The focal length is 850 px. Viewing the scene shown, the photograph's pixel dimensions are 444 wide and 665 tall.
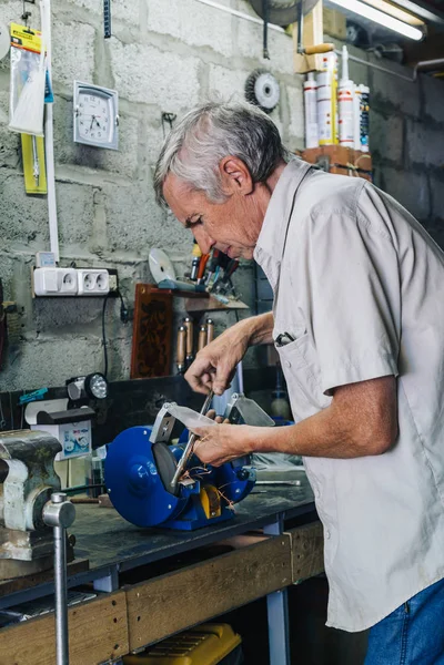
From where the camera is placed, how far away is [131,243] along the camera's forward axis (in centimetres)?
301

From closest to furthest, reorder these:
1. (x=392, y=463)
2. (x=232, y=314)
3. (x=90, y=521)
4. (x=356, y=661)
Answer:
(x=392, y=463) → (x=90, y=521) → (x=356, y=661) → (x=232, y=314)

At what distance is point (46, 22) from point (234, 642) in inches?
76.9

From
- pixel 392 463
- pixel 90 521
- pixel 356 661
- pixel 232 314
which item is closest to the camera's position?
pixel 392 463

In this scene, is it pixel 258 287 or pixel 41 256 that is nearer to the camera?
pixel 41 256

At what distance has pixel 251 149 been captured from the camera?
1.60m

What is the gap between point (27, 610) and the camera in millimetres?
1764

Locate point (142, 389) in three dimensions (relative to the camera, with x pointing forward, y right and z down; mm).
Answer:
(2930, -274, 197)

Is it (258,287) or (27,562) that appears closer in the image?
(27,562)

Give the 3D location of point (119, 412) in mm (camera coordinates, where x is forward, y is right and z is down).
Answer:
(2836, -343, 269)

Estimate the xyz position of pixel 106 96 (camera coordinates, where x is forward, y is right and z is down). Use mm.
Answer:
(2871, -393, -798)

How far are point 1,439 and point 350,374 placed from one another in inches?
29.2

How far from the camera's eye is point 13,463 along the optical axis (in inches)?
66.6

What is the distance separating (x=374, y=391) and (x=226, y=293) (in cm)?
187

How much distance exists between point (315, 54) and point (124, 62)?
105cm

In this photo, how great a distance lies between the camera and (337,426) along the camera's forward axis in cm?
140

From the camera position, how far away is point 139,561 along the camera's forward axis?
1.89m

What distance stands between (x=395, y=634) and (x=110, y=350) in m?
1.66

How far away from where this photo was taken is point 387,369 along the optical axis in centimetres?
135

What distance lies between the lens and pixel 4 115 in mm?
2555

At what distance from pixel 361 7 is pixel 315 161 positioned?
66 centimetres

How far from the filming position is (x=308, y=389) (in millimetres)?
1551

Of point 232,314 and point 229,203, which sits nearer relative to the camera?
point 229,203
